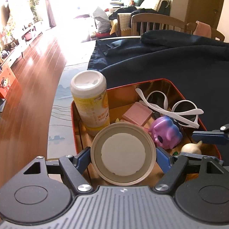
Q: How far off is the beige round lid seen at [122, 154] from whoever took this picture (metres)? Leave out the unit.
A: 0.139
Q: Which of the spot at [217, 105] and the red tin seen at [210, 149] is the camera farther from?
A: spot at [217, 105]
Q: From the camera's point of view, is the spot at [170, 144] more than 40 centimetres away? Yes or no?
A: no
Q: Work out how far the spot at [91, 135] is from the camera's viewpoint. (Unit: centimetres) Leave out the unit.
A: 22.3
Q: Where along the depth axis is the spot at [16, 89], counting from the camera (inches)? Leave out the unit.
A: 61.8
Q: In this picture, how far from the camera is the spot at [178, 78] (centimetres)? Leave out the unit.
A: 32.0
